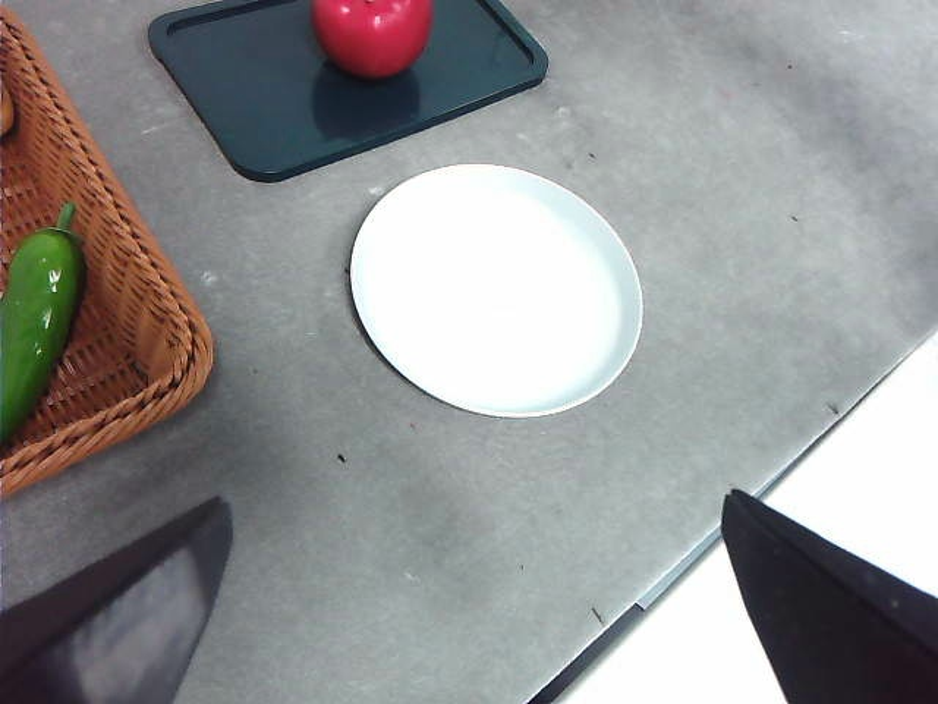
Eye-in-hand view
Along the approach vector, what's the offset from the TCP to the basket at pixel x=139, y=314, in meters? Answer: 0.213 m
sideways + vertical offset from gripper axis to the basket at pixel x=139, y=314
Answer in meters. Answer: Left: 0.170 m, then down: 0.028 m
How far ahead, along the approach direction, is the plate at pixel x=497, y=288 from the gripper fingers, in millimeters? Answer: 312 mm
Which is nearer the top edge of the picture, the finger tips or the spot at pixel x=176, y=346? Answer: The spot at pixel x=176, y=346
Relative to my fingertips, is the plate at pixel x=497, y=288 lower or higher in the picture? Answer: Higher
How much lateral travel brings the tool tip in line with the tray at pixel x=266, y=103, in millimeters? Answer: Left: 149 mm
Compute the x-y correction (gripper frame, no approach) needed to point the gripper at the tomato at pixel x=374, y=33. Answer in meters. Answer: Left: 0.072 m, then up: 0.115 m
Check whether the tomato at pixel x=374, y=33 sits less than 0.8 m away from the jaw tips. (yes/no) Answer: Yes
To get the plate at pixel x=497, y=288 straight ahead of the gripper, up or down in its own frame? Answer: Down
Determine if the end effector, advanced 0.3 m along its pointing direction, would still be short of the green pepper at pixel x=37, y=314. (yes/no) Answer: No
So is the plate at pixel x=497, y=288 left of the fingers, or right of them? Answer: Right
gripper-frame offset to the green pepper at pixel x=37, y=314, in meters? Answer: Left: 0.216 m, then down: 0.025 m, then forward: 0.206 m
